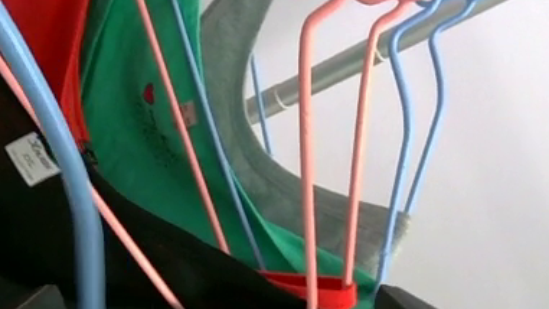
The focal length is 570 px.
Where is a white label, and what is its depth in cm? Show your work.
Location: (33, 159)
Edges: (19, 139), (44, 179)
Span in the image = √((44 - 19)² + (179 - 139)²) = 47 px
Actual span ≈ 2.0 cm
Distance from the camera = focal length × actual span / span in the image = 570 × 2.0 / 47 = 24.3 cm
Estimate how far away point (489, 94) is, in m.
0.599
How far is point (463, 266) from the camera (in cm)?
77.4
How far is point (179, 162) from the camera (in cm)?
35.4
